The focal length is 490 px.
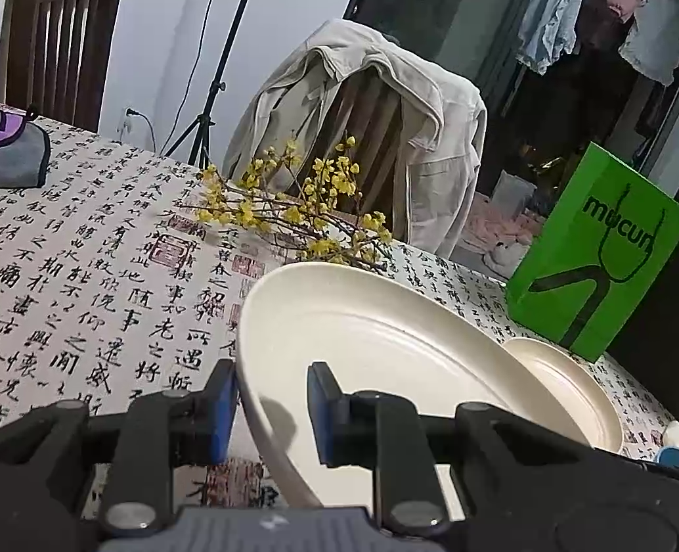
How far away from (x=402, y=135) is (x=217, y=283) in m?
0.938

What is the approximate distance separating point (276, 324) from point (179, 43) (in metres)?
1.783

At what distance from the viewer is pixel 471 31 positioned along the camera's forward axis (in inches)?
75.19

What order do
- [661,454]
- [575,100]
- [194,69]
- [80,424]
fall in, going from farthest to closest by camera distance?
[575,100]
[194,69]
[661,454]
[80,424]

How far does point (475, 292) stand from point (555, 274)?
0.421 ft

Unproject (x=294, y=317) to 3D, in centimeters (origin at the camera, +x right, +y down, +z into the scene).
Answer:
(-1.9, 1.7, 20.7)

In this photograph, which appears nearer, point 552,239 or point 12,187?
point 12,187

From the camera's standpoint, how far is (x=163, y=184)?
60.7cm

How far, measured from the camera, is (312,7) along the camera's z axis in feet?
5.452

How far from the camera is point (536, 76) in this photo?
3.306 metres

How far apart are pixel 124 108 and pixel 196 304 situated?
1314mm

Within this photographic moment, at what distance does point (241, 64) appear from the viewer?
1.668 m

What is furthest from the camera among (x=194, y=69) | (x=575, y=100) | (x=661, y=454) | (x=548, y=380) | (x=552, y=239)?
(x=575, y=100)

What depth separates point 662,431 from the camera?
0.625 metres

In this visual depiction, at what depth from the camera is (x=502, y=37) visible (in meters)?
1.898

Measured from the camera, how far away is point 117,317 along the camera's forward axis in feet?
1.273

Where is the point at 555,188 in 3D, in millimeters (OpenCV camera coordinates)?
(1904, -734, 3959)

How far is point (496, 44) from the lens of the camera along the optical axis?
6.294 ft

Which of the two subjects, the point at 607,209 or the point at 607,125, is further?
the point at 607,125

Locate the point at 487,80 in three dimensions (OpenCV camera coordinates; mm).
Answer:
(682, -854, 2003)

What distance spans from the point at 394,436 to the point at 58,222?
0.476 m

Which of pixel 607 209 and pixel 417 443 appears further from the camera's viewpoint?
pixel 607 209

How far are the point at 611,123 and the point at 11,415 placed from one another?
175.36 inches
